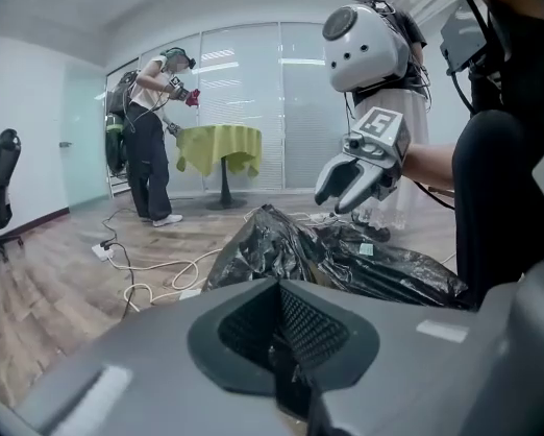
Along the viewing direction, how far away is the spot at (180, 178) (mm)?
2050

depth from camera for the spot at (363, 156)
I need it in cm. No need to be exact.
23

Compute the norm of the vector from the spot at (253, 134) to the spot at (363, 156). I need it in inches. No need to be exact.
47

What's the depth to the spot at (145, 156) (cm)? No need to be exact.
98

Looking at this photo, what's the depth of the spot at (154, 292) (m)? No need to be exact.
0.50

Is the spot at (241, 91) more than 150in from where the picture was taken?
nope

